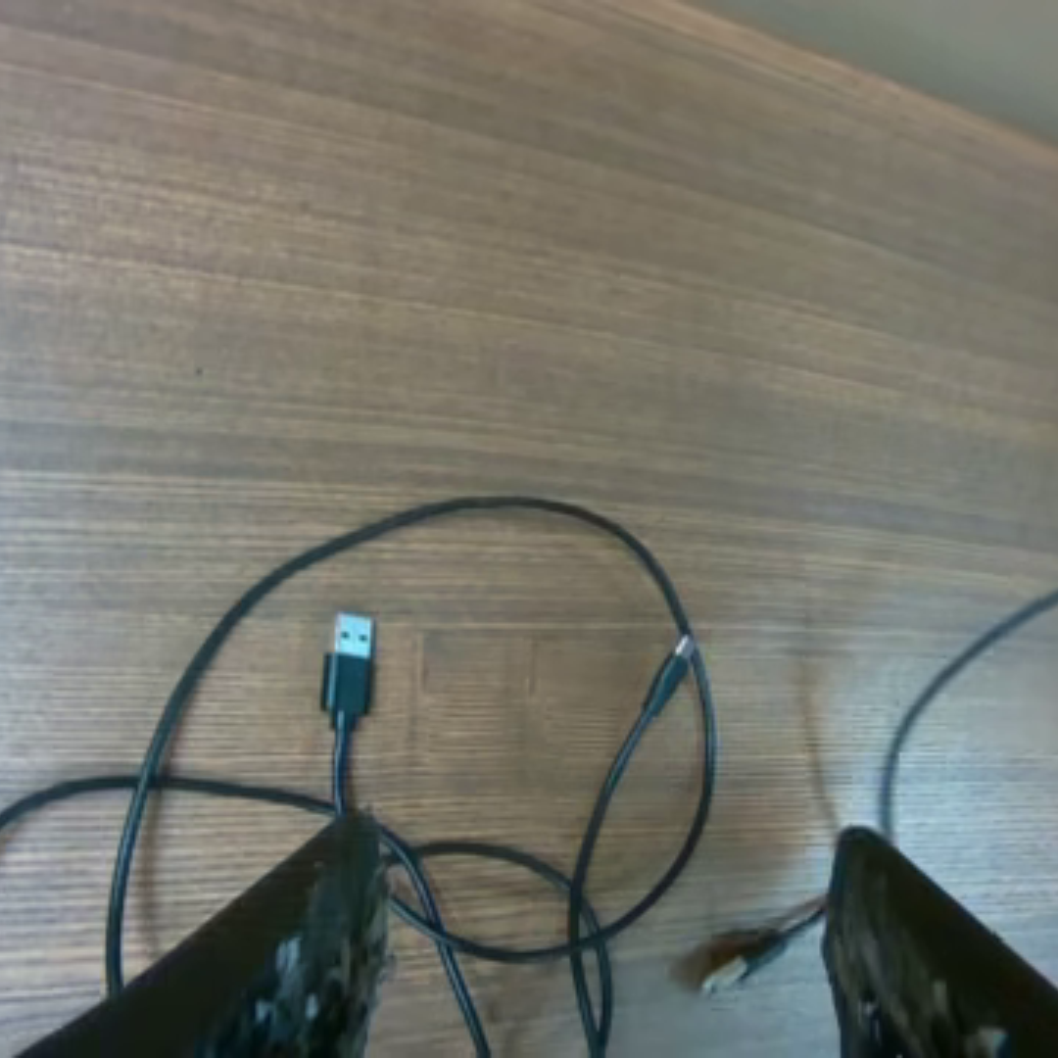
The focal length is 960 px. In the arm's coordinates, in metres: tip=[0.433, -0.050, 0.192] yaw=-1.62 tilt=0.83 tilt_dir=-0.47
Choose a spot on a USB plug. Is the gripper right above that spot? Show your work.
USB plug: at (351, 662)
Where the gripper would land: (321, 828)
Error right in the image ≈ 0.003 m
Error up in the image ≈ 0.047 m
Image right, in the arm's axes = (cos(yaw), sin(yaw)) = (cos(-1.62), sin(-1.62)) = (-0.049, -0.999)
Image up, in the arm's axes = (-sin(yaw), cos(yaw)) = (0.999, -0.049)
Move = error right × image right + error up × image up = 0.003 × (-0.049, -0.999) + 0.047 × (0.999, -0.049) = (0.047, -0.005) m
Target = tip + move = (0.433, -0.050) + (0.047, -0.005) = (0.480, -0.055) m
Length of the move = √(0.047² + (-0.005)²) = 0.047 m
Lined up (within 0.02 m)? 0.047 ≥ 0.02, so no
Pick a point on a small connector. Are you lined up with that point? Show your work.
Small connector: at (739, 959)
Where the gripper would land: (321, 828)
Error right in the image ≈ 0.141 m
Error up in the image ≈ -0.043 m
Image right, in the arm's axes = (cos(yaw), sin(yaw)) = (cos(-1.62), sin(-1.62)) = (-0.049, -0.999)
Image up, in the arm's axes = (-sin(yaw), cos(yaw)) = (0.999, -0.049)
Move = error right × image right + error up × image up = 0.141 × (-0.049, -0.999) + (-0.043) × (0.999, -0.049) = (-0.050, -0.139) m
Target = tip + move = (0.433, -0.050) + (-0.050, -0.139) = (0.383, -0.189) m
Length of the move = √((-0.050)² + (-0.139)²) = 0.148 m
Lined up (within 0.02 m)? 0.148 ≥ 0.02, so no
